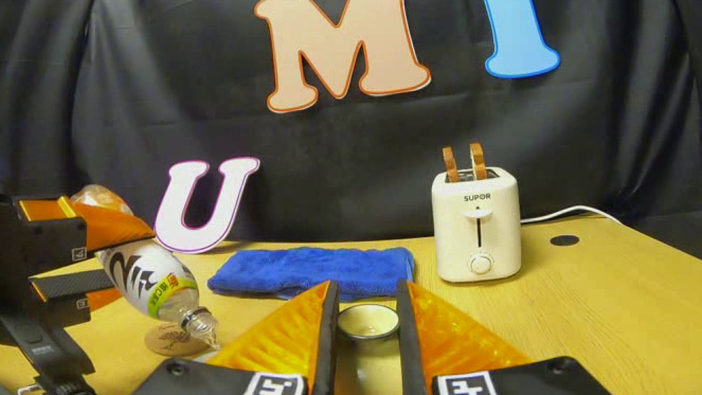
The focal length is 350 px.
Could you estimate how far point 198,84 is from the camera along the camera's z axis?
821mm

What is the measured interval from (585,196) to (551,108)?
0.240 metres

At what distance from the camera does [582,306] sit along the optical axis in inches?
13.19

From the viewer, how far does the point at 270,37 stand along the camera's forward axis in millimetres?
736

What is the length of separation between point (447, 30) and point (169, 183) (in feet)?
2.925

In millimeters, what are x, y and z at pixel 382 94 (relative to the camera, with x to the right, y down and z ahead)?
(69, -254, 707)

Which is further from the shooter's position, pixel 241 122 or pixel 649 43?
pixel 241 122

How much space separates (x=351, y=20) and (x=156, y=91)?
0.637 meters

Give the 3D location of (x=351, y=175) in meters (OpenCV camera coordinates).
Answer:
(0.000, -0.058, 0.790)

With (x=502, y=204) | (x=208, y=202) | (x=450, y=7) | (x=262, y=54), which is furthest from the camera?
(x=208, y=202)

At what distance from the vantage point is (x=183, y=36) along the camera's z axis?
2.622ft

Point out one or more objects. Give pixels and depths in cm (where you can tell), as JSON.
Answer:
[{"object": "coaster", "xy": [168, 342]}, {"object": "teacup lid", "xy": [367, 322], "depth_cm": 12.9}, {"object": "wooden table", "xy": [643, 329]}, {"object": "tilted bottle", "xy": [156, 285]}, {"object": "folded blue cloth", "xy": [312, 270], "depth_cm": 54.5}, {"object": "white toaster", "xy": [475, 223], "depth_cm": 45.3}]

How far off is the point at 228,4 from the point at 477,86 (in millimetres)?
708

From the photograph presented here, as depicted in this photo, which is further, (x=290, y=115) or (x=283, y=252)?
(x=290, y=115)

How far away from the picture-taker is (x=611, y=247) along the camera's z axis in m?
0.463

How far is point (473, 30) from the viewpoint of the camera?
2.034ft

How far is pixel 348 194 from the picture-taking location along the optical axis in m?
0.809

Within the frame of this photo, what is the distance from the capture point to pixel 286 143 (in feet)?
2.641
